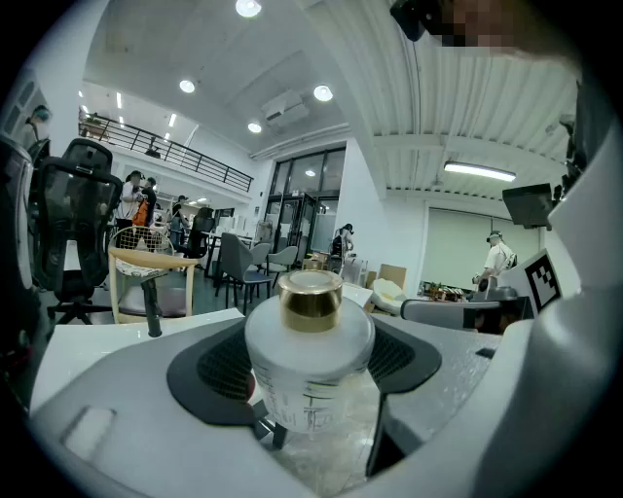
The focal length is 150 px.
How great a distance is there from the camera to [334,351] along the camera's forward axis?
5.5 centimetres

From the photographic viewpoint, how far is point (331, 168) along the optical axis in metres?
4.695

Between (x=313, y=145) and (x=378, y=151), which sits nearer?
(x=378, y=151)

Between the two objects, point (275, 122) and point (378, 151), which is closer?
point (378, 151)

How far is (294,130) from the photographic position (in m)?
4.802

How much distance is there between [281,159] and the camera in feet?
18.505

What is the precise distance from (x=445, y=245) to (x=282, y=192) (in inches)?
221.31

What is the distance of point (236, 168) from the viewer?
5.558 m

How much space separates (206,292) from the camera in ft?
5.396

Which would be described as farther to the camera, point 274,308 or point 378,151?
point 378,151

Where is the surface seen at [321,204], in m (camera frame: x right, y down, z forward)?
(0.380, -1.407, 4.838)

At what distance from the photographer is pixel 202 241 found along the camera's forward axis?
2170 millimetres

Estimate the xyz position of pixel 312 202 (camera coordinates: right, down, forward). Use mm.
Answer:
(89, -1505, 4944)

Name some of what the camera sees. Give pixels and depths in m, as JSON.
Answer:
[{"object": "gold cap", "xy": [311, 296], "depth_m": 0.055}, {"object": "frosted bottle", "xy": [310, 366], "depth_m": 0.050}]

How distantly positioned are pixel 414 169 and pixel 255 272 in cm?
312.9

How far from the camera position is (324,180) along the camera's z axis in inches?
189.02

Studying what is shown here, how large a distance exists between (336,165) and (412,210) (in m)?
2.875

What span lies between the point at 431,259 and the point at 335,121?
16.653 ft
